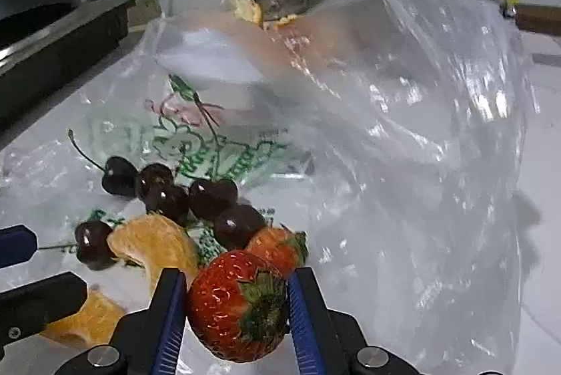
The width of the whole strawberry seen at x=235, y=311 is 3.0 centimeters.
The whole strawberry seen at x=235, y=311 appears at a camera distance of 10.7 centimeters.
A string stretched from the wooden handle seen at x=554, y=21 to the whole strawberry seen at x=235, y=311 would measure 37.0 centimeters.
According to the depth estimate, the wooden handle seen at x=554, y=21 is 26.8 centimeters from the camera.
